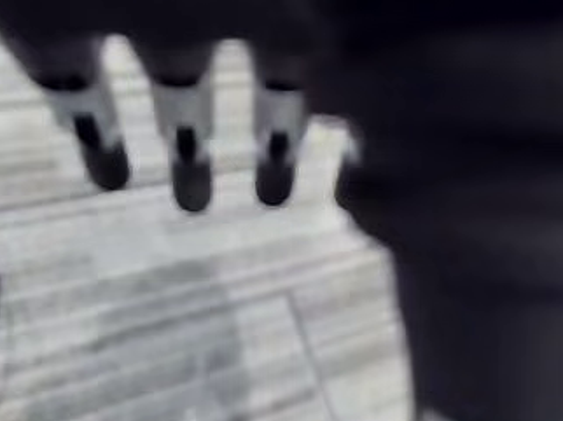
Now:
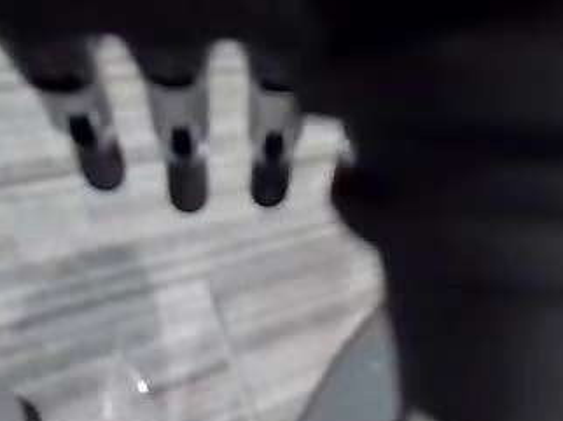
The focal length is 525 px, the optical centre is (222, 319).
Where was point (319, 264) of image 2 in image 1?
hidden
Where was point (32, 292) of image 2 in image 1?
[108, 310]
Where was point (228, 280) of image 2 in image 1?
[310, 298]
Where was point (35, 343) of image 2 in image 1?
[110, 365]
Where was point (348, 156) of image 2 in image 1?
on the gripper
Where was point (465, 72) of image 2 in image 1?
on the gripper
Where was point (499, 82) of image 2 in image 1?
on the gripper
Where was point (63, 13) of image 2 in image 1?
on the gripper
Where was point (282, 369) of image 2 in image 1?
[374, 398]
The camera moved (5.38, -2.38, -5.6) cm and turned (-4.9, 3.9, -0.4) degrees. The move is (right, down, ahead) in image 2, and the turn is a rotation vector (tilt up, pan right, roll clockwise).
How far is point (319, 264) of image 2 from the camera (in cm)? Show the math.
In image 1: hidden, so can't triangulate
Depth ≈ 71.4 cm
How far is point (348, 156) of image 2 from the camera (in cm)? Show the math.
In image 1: it moves with the camera, so can't triangulate
Depth ≈ 7.1 cm
